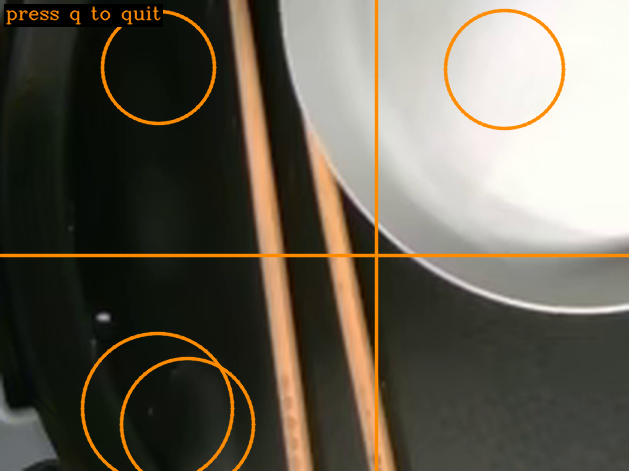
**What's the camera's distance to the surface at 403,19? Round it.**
It's roughly 31 centimeters from the lens.

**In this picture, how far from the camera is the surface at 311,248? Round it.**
Close to 35 centimeters.

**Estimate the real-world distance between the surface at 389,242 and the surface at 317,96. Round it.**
Close to 6 centimeters.

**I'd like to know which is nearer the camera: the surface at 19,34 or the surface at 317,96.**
That would be the surface at 317,96.

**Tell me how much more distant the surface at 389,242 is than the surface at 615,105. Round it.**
5 centimeters, approximately.

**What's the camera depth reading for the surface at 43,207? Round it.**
The depth is 40 centimeters.

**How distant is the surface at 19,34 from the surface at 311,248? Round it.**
I'd say 14 centimeters.

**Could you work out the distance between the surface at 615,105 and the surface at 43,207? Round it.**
Close to 23 centimeters.

